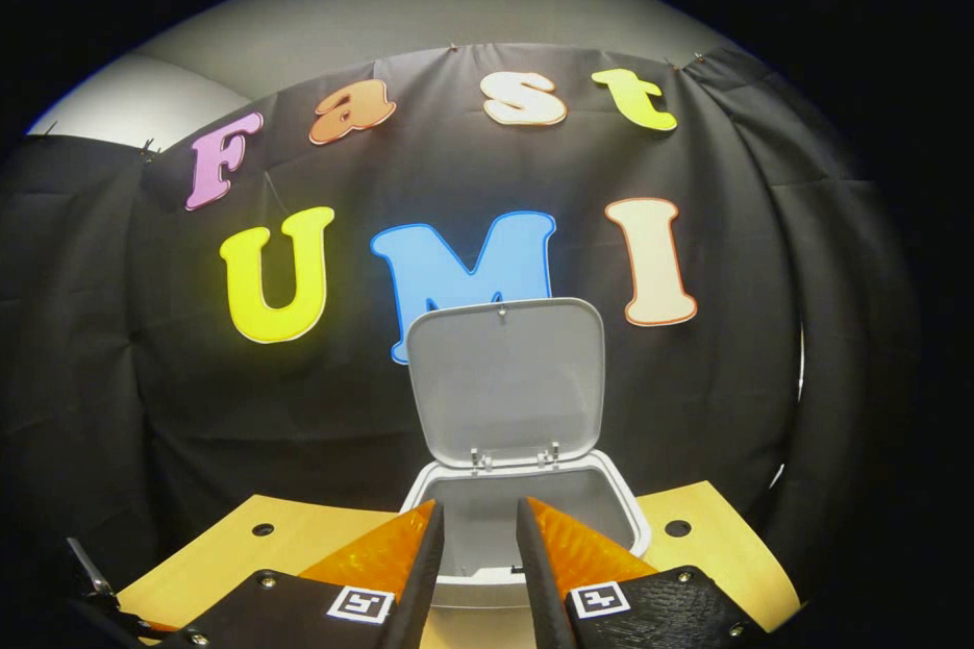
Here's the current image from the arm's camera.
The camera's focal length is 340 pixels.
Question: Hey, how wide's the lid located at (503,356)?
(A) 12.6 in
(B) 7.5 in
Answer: B

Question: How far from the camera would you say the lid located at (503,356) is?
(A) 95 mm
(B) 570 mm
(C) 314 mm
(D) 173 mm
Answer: C

